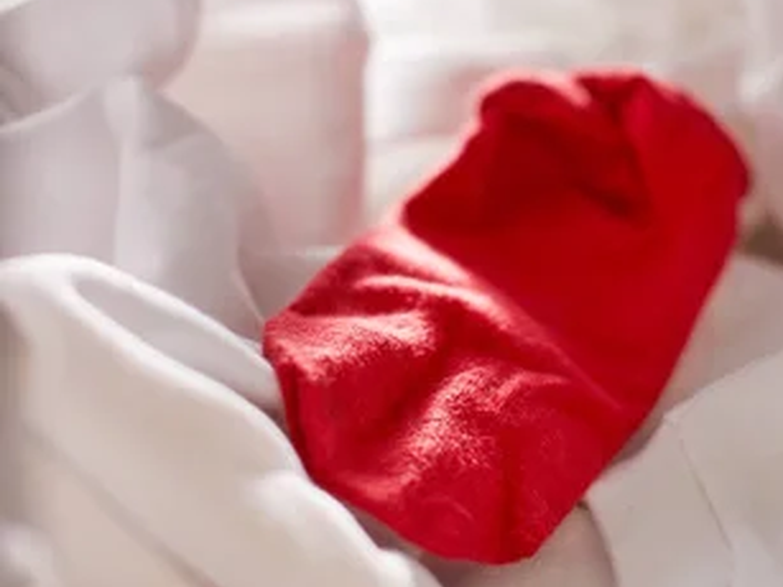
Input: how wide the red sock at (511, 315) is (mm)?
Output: 84
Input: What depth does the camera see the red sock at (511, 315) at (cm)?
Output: 71.5
